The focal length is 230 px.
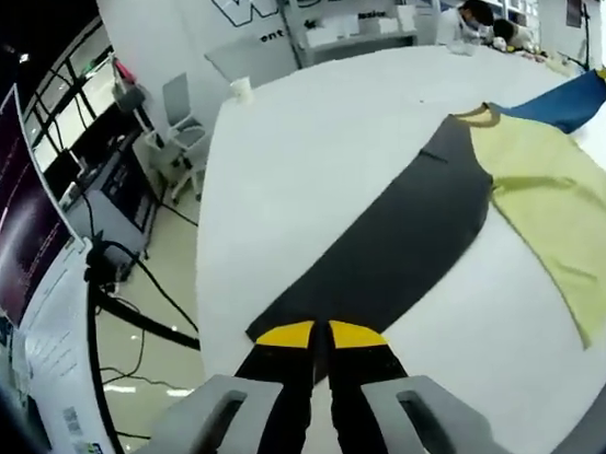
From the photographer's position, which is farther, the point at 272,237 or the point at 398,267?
the point at 272,237

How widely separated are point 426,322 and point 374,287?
0.061m

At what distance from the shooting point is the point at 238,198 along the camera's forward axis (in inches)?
14.20

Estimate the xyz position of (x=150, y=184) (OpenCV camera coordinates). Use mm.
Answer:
(-1476, -389, 1867)

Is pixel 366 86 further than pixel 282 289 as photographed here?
Yes

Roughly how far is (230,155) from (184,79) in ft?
5.207

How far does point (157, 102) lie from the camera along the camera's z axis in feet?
5.707

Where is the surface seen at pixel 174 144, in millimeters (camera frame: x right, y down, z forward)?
(-1110, -681, 1684)

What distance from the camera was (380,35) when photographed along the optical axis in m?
1.532

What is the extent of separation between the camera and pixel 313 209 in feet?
0.967

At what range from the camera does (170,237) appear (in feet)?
5.430

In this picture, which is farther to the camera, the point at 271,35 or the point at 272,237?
the point at 271,35

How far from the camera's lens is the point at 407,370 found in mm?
152

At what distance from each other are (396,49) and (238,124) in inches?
32.42

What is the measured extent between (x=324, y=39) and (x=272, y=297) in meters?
2.124

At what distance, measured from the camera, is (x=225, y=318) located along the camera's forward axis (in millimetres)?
237

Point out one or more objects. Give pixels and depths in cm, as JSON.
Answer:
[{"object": "garment", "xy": [482, 191], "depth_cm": 21.2}]

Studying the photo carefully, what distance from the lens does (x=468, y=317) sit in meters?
0.157
